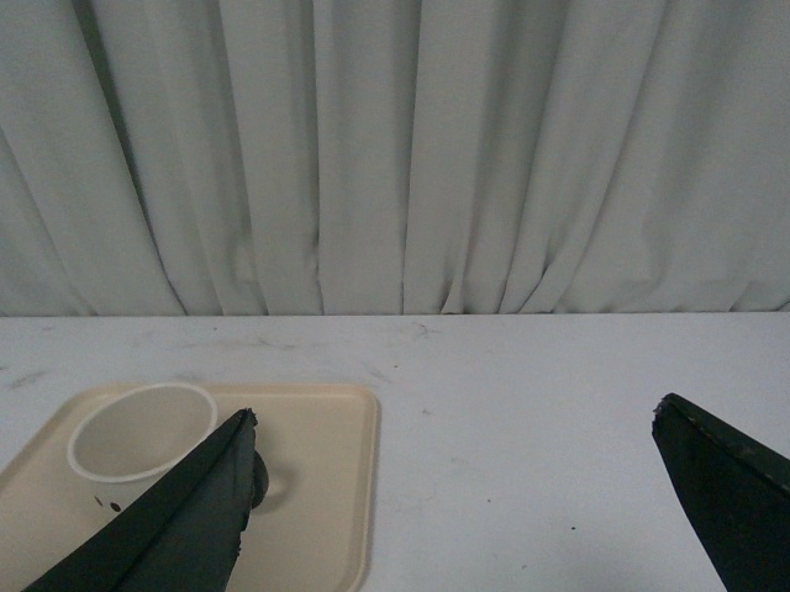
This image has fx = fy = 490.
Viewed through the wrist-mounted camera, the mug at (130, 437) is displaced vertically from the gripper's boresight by twenty-one centimetres down.
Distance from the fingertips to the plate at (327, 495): thirty-two centimetres.
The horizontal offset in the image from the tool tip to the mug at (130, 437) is twenty-two centimetres left.
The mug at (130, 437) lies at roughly thirty-eight centimetres from the camera.
